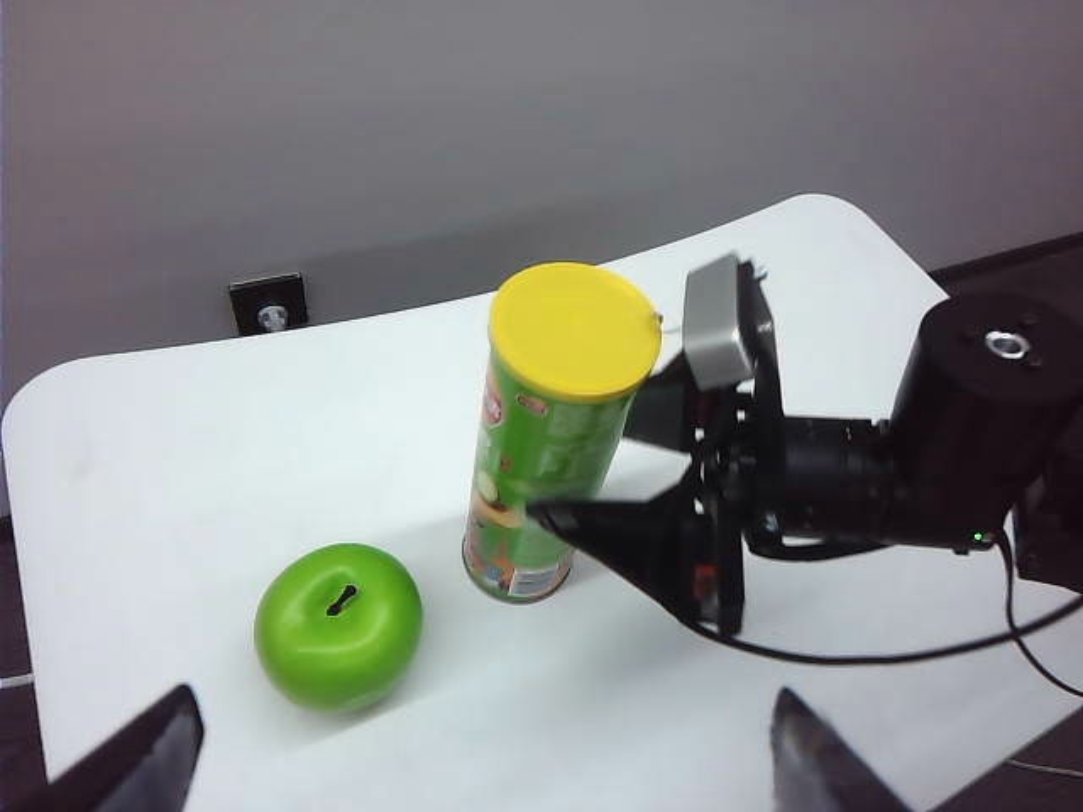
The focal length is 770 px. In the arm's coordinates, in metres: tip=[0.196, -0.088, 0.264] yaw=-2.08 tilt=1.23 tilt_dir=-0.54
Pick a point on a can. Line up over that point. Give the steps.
Can: at (545, 423)
Where the gripper would land: below the image
Error right in the image ≈ 0.016 m
Error up in the image ≈ 0.162 m
Image right, in the arm's axes = (cos(yaw), sin(yaw)) = (cos(-2.08), sin(-2.08)) = (-0.487, -0.873)
Image up, in the arm's axes = (-sin(yaw), cos(yaw)) = (0.873, -0.487)
Move = error right × image right + error up × image up = 0.016 × (-0.487, -0.873) + 0.162 × (0.873, -0.487) = (0.134, -0.093) m
New position = tip + move = (0.196, -0.088) + (0.134, -0.093) = (0.330, -0.181) m
Distance to move = √(0.134² + (-0.093)²) = 0.163 m
Lined up already (within 0.02 m)? 0.163 ≥ 0.02, so no
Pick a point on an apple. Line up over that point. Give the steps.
Apple: at (339, 621)
Where the gripper would land: below the image
Error right in the image ≈ -0.071 m
Error up in the image ≈ 0.130 m
Image right, in the arm's axes = (cos(yaw), sin(yaw)) = (cos(-2.08), sin(-2.08)) = (-0.487, -0.873)
Image up, in the arm's axes = (-sin(yaw), cos(yaw)) = (0.873, -0.487)
Move = error right × image right + error up × image up = -0.071 × (-0.487, -0.873) + 0.130 × (0.873, -0.487) = (0.148, -0.001) m
New position = tip + move = (0.196, -0.088) + (0.148, -0.001) = (0.344, -0.089) m
Distance to move = √(0.148² + (-0.001)²) = 0.148 m
Lined up already (within 0.02 m)? 0.148 ≥ 0.02, so no
